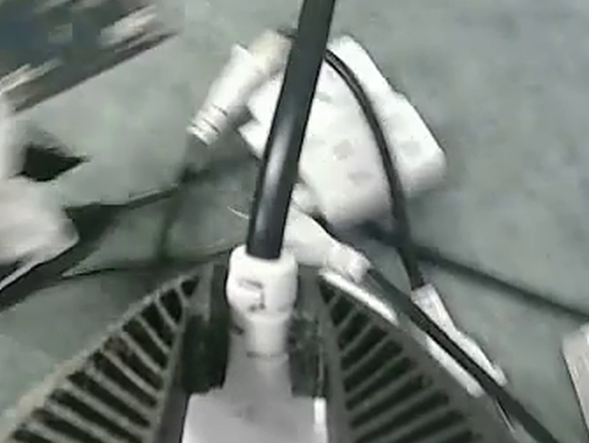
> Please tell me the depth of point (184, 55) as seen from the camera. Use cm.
36 cm
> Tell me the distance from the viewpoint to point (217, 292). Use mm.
123 mm
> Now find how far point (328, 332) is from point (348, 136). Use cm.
20 cm
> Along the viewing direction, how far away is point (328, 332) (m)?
0.12 m
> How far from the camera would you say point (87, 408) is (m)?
0.10 m
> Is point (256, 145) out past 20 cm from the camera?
yes
